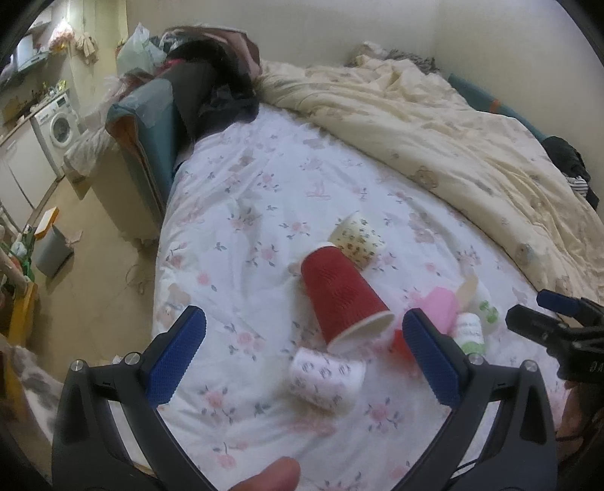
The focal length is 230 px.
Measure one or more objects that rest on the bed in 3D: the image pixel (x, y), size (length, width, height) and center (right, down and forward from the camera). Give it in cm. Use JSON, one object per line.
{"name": "red paper cup", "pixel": [349, 314], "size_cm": [12.6, 7.4, 8.2], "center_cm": [4.0, 6.2, 27.0]}

